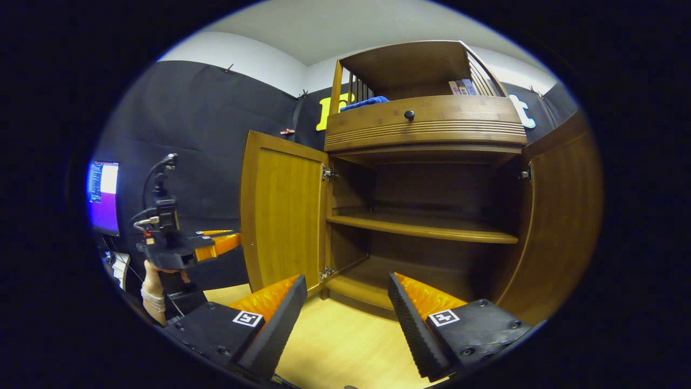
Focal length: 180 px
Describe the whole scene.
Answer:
A wide fisheye view shows a brown wooden cabinet with its doors open and its shelves empty, standing in front of black-covered walls. Two black and orange gripper fingers reach in from the bottom, and another gripper device is held by a hand at the left. A lit screen glows at the far left edge.
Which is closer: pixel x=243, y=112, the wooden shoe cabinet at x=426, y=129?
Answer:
Should be the wooden shoe cabinet at x=426, y=129.
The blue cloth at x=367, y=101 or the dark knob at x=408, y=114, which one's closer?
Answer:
It's the dark knob.
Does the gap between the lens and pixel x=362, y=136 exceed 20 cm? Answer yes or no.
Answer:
yes
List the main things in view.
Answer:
Wooden cabinet, gripper fingers, handheld gripper, hand, lit screen, blue item, black wall covering
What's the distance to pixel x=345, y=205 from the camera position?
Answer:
61.8 cm or so.
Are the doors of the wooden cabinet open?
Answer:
Yes, they are open.
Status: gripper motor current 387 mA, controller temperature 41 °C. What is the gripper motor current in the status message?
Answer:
387 mA
